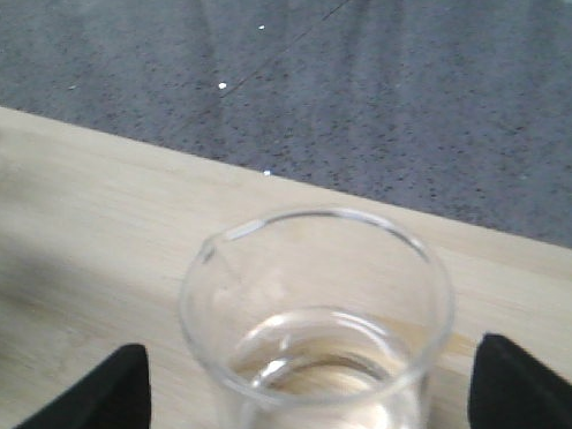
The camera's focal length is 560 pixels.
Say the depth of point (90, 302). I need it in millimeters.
Looks like 188mm.
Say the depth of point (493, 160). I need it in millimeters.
Looks like 270mm.
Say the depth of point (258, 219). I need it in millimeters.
Looks like 210mm.
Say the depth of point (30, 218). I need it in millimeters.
Looks like 225mm.
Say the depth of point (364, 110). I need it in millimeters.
Looks like 319mm.
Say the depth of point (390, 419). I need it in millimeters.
Looks like 142mm.
